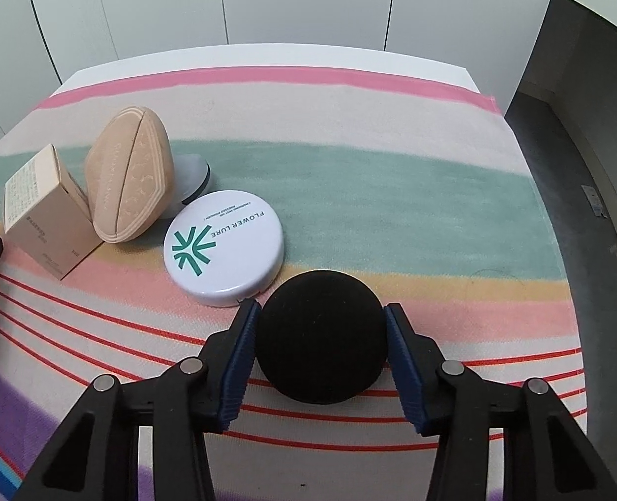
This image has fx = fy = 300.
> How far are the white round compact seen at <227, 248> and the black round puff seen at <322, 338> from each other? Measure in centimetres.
5.4 cm
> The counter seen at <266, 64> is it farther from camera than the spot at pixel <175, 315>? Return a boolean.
True
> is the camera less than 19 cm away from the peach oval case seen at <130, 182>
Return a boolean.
True
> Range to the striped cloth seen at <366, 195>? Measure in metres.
0.160 m
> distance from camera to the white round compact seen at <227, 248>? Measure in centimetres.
12.5 cm
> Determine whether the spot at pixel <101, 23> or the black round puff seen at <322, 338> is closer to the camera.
The black round puff seen at <322, 338>
